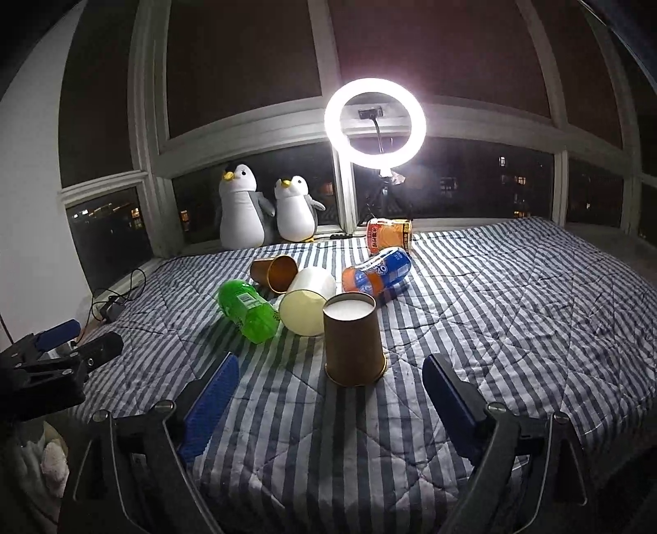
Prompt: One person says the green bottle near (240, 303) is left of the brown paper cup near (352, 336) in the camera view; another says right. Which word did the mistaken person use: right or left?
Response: right

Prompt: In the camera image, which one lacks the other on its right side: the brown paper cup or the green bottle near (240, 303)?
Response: the brown paper cup

